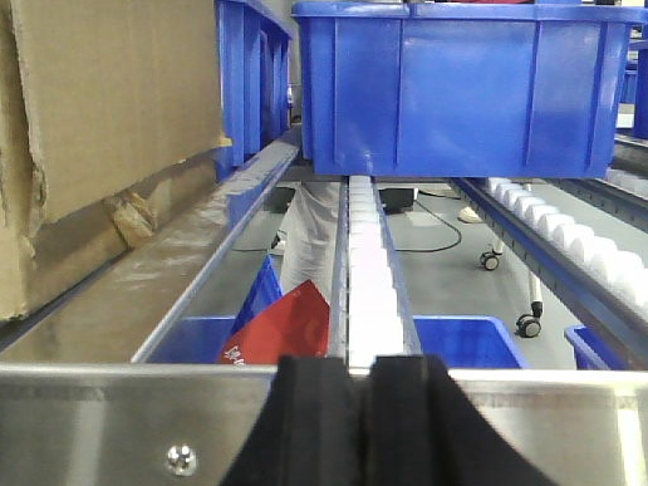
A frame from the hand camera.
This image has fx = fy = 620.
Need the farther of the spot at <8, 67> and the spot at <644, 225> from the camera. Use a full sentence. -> In terms of distance to the camera, between the spot at <8, 67> and the spot at <644, 225> the larger belongs to the spot at <644, 225>.
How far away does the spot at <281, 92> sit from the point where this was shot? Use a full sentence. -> The distance from the camera to the spot at <281, 92> is 1013 millimeters.
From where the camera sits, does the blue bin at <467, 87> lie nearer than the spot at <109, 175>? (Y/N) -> N.
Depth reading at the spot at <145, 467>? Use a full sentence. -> By my estimate, the spot at <145, 467> is 167 millimeters from the camera.
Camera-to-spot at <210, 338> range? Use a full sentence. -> The distance between the lens and the spot at <210, 338> is 291 millimeters.
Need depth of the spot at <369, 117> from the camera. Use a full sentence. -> The camera's distance to the spot at <369, 117> comes out to 659 millimeters.
